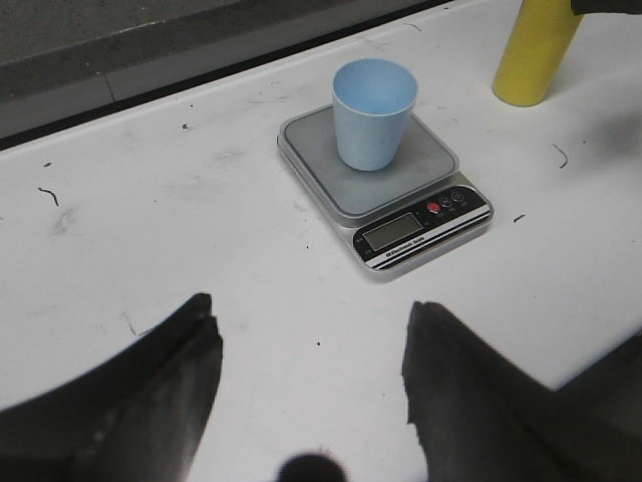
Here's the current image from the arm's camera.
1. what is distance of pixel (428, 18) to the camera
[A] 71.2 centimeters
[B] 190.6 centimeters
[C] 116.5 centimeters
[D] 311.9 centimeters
[A]
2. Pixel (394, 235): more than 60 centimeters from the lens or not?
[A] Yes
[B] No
[B]
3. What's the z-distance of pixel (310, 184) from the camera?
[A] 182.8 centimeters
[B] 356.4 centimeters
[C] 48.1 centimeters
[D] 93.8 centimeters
[C]
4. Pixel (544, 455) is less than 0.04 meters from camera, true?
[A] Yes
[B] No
[B]
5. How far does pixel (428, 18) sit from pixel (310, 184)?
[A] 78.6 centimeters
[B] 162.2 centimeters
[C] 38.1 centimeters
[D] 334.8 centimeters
[C]
